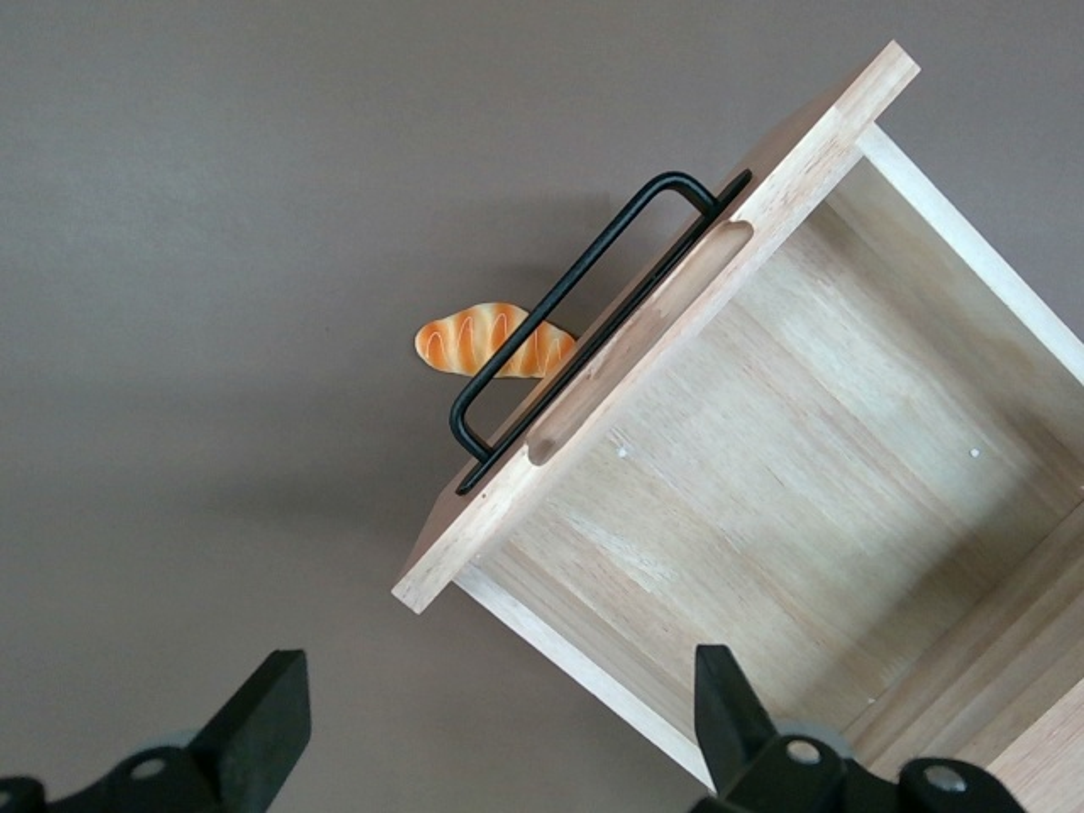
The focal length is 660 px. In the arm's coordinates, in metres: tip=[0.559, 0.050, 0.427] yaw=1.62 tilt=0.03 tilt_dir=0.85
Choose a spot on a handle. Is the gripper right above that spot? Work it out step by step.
Handle: at (671, 182)
Going straight down, the gripper lands at: (510, 489)
Offset right in the picture ≈ 0.077 m
Offset up in the picture ≈ 0.130 m
Picture right, in the arm's axes = (cos(yaw), sin(yaw)) = (cos(1.62), sin(1.62)) = (-0.049, 0.999)
Picture up, in the arm's axes = (-sin(yaw), cos(yaw)) = (-0.999, -0.049)
Move = offset right × picture right + offset up × picture up = 0.077 × (-0.049, 0.999) + 0.130 × (-0.999, -0.049) = (-0.134, 0.071) m
Goal = tip + move = (0.559, 0.050) + (-0.134, 0.071) = (0.425, 0.121) m
Length of the move = √((-0.134)² + 0.071²) = 0.152 m
Lined up (within 0.02 m)? 0.152 ≥ 0.02, so no
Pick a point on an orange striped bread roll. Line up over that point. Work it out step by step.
Orange striped bread roll: at (458, 342)
Going straight down, the gripper lands at: (510, 489)
Offset right in the picture ≈ -0.050 m
Offset up in the picture ≈ 0.041 m
Picture right, in the arm's axes = (cos(yaw), sin(yaw)) = (cos(1.62), sin(1.62)) = (-0.049, 0.999)
Picture up, in the arm's axes = (-sin(yaw), cos(yaw)) = (-0.999, -0.049)
Move = offset right × picture right + offset up × picture up = -0.050 × (-0.049, 0.999) + 0.041 × (-0.999, -0.049) = (-0.039, -0.052) m
Goal = tip + move = (0.559, 0.050) + (-0.039, -0.052) = (0.520, -0.002) m
Length of the move = √((-0.039)² + (-0.052)²) = 0.065 m
Lined up already (within 0.02 m)? 0.065 ≥ 0.02, so no
